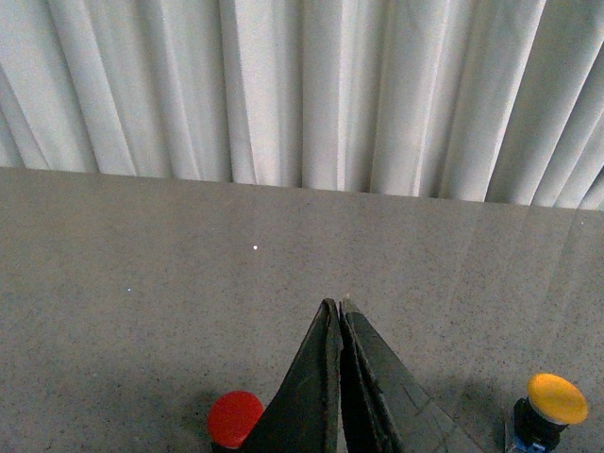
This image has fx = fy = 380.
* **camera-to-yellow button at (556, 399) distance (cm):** 25.1
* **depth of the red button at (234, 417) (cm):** 24.1
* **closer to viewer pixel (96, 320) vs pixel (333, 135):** pixel (96, 320)
